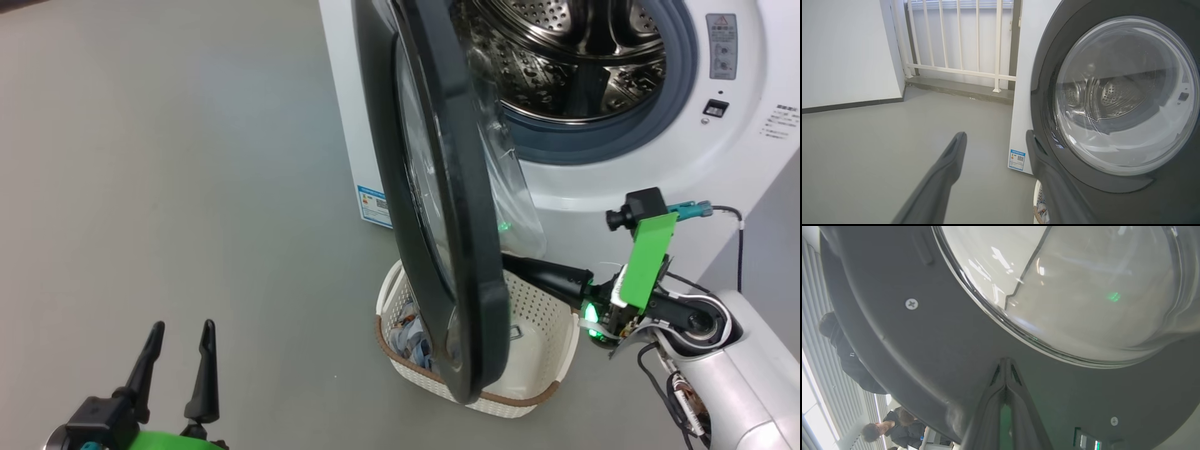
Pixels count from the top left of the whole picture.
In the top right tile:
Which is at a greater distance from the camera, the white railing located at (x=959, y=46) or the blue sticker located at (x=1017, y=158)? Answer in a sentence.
My answer is the white railing.
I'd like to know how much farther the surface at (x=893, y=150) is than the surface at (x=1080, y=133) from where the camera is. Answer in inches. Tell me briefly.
Something like 11.5 inches.
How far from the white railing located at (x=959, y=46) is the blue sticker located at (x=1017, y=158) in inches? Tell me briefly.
About 43.2 inches.
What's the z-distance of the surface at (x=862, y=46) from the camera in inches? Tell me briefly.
40.7 inches from the camera.
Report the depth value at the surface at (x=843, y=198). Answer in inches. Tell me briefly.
Around 22.1 inches.
